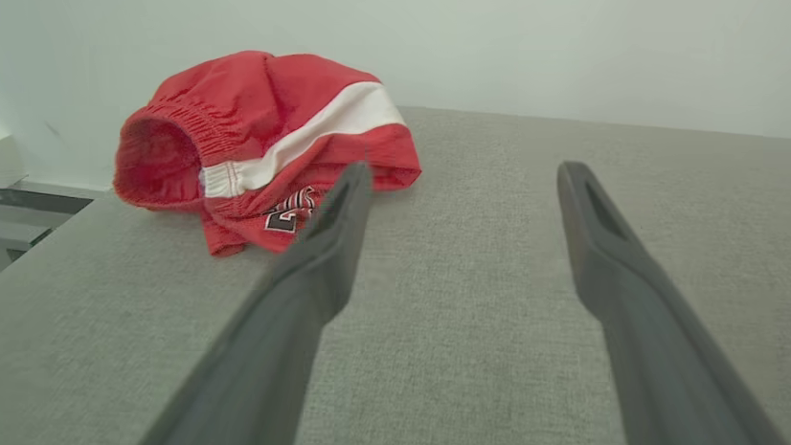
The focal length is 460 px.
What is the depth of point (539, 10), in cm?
60.7
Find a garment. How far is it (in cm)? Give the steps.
Position in the image: (246, 136)
Edge pixels: (142, 206), (381, 84)
Size in pixels = √((381 - 142)² + (206 - 84)²) = 268 px
True size ≈ 17.0 cm
Depth = focal length · true size / size in pixels = 460 · 17.0 / 268 = 29.2 cm
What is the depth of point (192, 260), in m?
0.284
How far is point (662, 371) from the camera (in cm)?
6.5
